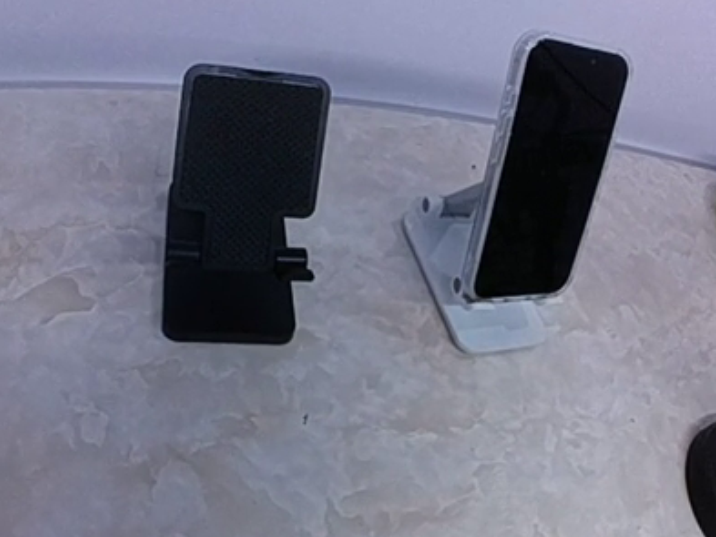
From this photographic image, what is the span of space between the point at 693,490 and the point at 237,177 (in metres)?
0.321

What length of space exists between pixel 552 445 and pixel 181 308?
217 mm

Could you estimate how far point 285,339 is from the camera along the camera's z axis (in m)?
0.336

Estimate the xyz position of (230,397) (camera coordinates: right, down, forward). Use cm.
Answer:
(-6.3, 6.3, 30.8)

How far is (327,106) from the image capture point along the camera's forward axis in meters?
0.297

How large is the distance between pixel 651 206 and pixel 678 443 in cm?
25.3

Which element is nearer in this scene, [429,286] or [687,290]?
[429,286]

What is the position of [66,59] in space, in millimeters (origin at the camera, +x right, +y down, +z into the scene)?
(-224, -166, 447)

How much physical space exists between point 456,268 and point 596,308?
113 mm

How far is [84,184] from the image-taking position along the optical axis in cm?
37.2

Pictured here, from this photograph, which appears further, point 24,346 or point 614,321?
point 614,321

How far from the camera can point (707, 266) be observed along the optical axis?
20.27 inches

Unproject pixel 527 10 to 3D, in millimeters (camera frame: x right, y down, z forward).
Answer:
(139, -219, 498)

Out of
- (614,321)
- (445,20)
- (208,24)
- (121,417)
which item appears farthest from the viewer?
(445,20)

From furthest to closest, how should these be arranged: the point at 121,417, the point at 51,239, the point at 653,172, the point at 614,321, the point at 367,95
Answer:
the point at 653,172
the point at 367,95
the point at 614,321
the point at 51,239
the point at 121,417

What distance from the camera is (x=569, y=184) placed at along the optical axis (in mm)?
335

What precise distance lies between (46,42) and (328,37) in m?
0.219

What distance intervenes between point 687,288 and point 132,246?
0.420 meters

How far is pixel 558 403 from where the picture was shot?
0.364 meters

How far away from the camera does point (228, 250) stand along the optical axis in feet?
0.987

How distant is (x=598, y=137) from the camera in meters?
0.327

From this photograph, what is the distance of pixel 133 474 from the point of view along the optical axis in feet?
0.879

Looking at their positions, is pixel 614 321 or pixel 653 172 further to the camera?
pixel 653 172
